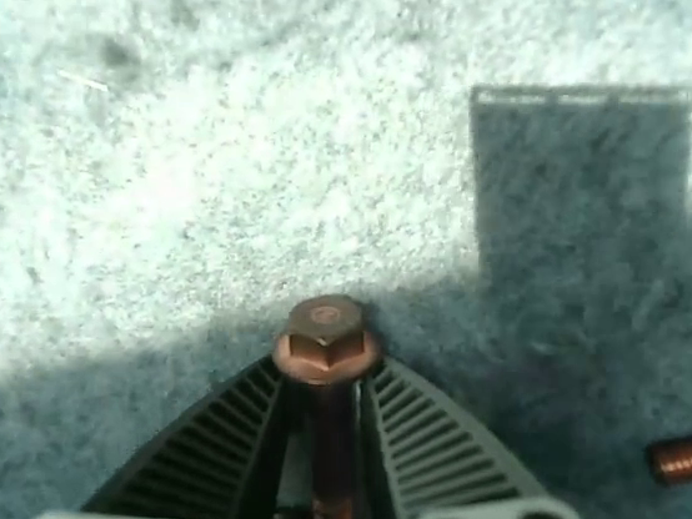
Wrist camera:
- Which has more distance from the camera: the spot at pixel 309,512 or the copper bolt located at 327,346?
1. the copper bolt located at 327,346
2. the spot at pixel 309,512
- 2
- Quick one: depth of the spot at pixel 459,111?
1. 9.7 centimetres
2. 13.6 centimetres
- 1
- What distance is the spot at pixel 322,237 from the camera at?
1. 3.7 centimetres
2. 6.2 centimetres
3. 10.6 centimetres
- 3
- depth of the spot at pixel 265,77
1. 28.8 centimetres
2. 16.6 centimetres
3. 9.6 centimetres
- 3
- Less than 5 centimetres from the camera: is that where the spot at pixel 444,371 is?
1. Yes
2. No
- 2
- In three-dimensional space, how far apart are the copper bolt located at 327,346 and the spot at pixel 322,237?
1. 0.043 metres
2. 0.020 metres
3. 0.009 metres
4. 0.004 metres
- 2
